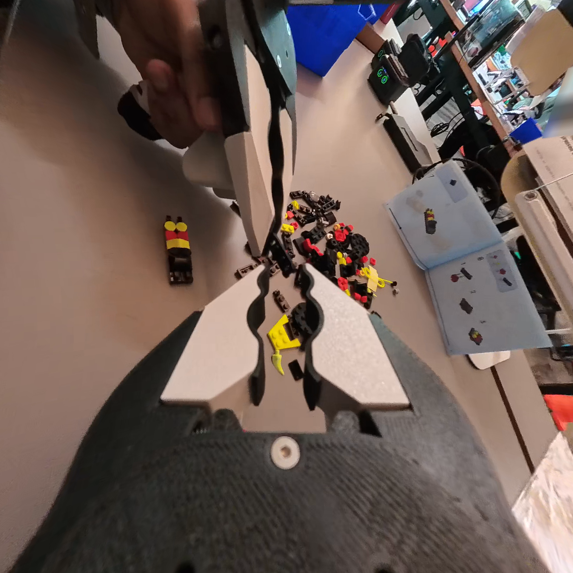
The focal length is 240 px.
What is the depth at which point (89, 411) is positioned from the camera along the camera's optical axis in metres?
0.13

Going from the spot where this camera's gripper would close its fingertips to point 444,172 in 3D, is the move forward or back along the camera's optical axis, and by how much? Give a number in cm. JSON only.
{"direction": "forward", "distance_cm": 18.6}

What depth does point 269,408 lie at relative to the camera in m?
0.19

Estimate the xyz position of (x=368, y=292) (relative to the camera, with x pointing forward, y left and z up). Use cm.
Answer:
(29.2, -10.0, -0.7)

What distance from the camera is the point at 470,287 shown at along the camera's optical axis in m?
0.33

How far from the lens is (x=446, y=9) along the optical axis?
5.367ft

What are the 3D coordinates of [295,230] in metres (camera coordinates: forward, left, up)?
(0.268, -0.010, 0.062)

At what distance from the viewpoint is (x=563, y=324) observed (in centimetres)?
334.9

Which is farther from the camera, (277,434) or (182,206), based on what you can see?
(182,206)

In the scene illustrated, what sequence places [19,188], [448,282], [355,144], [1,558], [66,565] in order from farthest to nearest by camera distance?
[355,144] > [448,282] > [19,188] > [1,558] > [66,565]

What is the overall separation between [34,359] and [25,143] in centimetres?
14.3

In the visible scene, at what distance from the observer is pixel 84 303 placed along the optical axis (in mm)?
149

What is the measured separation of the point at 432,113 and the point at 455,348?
2.51m

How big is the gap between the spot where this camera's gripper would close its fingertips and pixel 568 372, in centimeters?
428.7

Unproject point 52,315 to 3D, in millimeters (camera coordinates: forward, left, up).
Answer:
(139, 136, -17)

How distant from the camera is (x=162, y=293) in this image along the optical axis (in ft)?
0.57

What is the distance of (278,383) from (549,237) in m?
0.35

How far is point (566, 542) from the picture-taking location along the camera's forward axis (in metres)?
0.34

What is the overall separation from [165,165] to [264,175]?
0.422 feet

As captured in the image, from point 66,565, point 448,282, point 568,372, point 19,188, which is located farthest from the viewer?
point 568,372

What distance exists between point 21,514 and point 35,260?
128 millimetres

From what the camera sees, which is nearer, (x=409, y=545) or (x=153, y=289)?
(x=409, y=545)

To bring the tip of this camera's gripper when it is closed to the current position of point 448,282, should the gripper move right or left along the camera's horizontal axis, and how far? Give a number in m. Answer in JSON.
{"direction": "right", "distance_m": 0.240}

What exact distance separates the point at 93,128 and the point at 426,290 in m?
0.43

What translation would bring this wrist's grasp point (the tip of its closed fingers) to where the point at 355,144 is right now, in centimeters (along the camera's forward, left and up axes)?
(25.8, -11.8, 22.7)

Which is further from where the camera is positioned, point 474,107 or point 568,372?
point 568,372

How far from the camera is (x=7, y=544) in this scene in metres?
0.11
